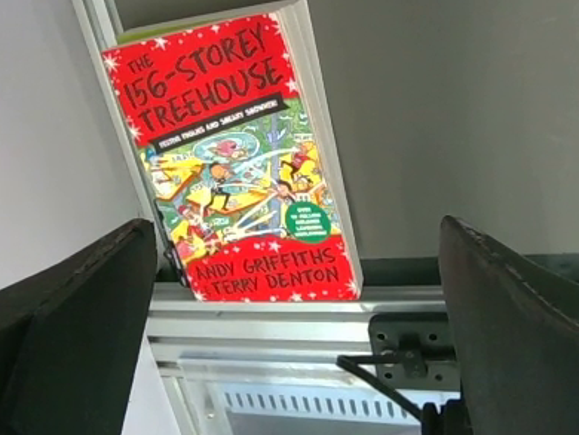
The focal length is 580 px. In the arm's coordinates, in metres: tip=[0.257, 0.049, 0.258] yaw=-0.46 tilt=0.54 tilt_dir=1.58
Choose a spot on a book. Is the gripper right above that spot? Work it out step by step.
Book: pixel (232, 153)
Going straight down, the gripper lands at: (401, 44)
Error right in the picture: about -0.100 m
Error up in the picture: about -0.066 m
Picture right, in the arm's axes = (cos(yaw), sin(yaw)) = (cos(-0.46), sin(-0.46)) = (0.896, -0.444)
Picture up, in the arm's axes = (-sin(yaw), cos(yaw)) = (0.444, 0.896)
Move = error right * picture right + error up * picture up = -0.100 * (0.896, -0.444) + (-0.066) * (0.444, 0.896) = (-0.119, -0.015) m
Target = tip + move = (0.257, 0.049) + (-0.119, -0.015) = (0.138, 0.034) m
Distance to move = sqrt((-0.119)^2 + (-0.015)^2) = 0.120 m
Lined up (within 0.02 m)? 0.120 >= 0.02, so no
